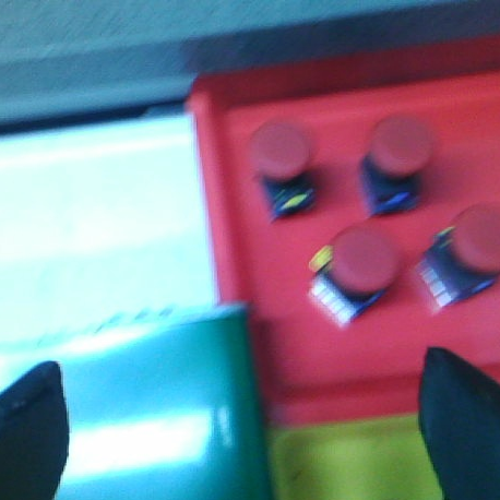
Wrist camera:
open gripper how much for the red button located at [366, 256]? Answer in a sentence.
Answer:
Measured across, the red button located at [366, 256] comes to 3.4 cm.
